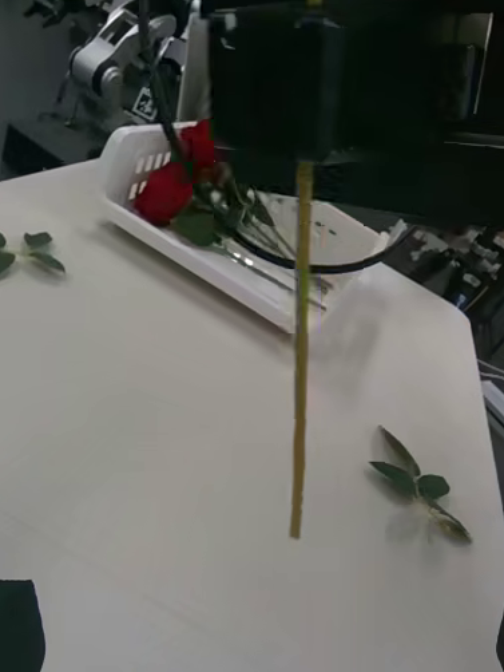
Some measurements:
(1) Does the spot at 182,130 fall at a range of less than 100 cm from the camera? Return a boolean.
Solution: True
